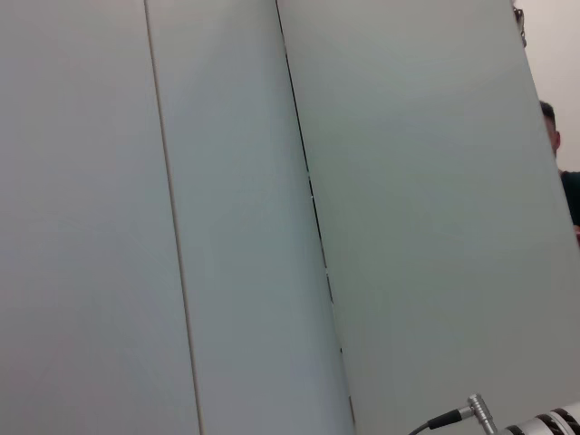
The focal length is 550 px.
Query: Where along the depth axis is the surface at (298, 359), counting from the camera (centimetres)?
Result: Close to 81.9 centimetres.
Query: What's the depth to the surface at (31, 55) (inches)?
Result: About 20.4 inches from the camera.
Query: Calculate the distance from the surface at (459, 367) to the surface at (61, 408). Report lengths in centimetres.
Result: The distance is about 60.6 centimetres.
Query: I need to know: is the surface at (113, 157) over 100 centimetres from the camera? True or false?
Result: False
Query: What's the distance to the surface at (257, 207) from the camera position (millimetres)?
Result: The surface at (257, 207) sits about 813 millimetres away.
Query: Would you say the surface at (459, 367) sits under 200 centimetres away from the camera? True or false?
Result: True
